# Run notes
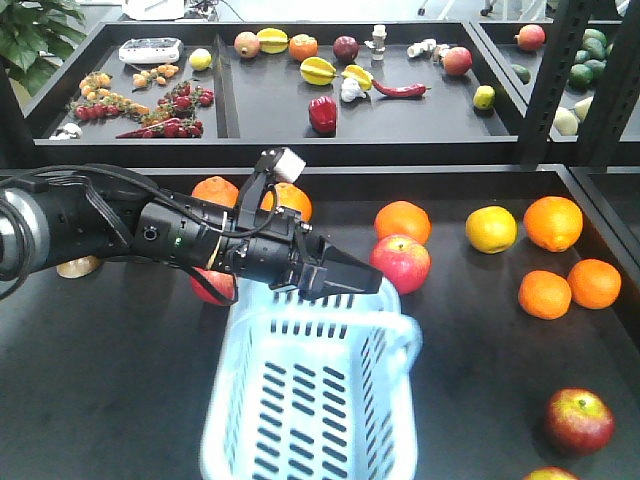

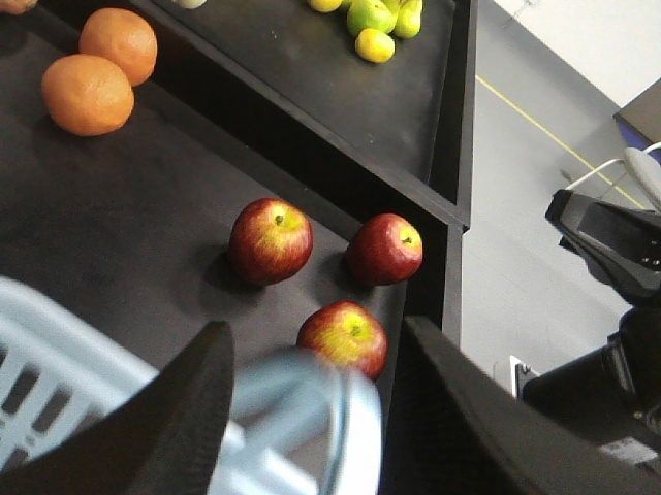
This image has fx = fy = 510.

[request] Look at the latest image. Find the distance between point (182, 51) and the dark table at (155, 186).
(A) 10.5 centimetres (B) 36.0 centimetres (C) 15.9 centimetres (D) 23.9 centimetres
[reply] C
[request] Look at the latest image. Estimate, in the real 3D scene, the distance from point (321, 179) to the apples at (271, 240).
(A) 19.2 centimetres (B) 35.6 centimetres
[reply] A
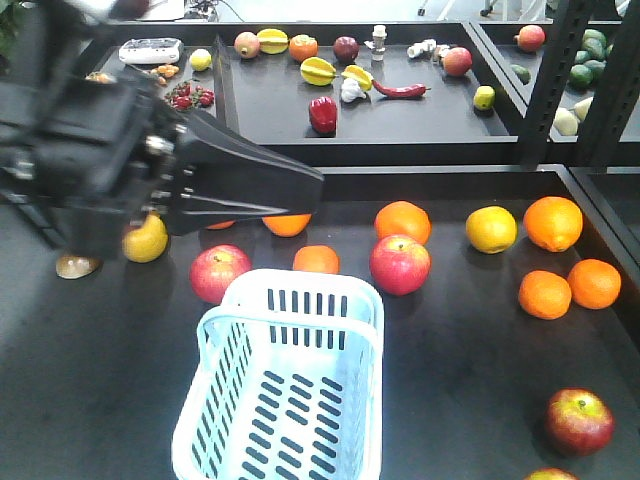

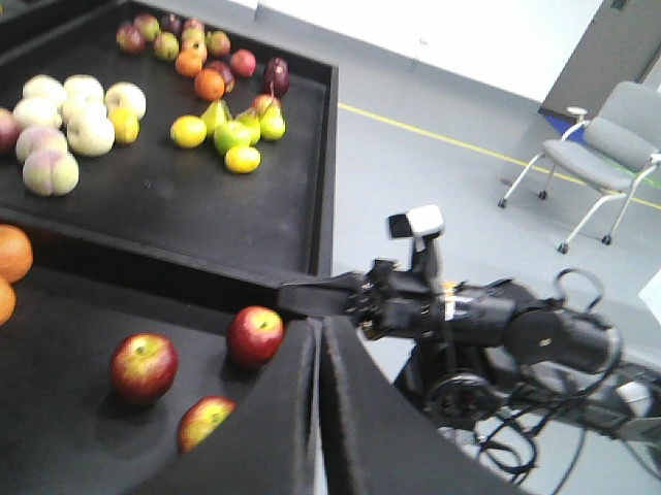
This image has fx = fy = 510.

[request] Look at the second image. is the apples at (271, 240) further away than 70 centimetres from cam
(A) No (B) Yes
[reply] A
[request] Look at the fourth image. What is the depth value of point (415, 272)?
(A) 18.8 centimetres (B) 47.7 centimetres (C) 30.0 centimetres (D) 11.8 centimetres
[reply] B
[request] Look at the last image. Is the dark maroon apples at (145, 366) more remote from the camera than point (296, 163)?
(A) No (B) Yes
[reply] A
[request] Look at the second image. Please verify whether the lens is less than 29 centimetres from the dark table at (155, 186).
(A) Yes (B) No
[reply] B
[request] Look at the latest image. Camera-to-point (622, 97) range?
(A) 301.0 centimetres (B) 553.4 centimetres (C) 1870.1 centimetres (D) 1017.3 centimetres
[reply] A
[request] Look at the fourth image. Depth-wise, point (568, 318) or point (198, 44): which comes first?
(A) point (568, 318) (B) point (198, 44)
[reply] A
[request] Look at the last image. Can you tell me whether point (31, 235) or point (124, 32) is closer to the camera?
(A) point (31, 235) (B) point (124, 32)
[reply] A
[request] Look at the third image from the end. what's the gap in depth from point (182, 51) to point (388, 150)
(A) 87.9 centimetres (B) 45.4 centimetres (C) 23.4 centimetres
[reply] C
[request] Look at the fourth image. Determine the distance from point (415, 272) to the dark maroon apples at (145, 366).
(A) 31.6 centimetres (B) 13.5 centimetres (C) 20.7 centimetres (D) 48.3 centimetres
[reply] A
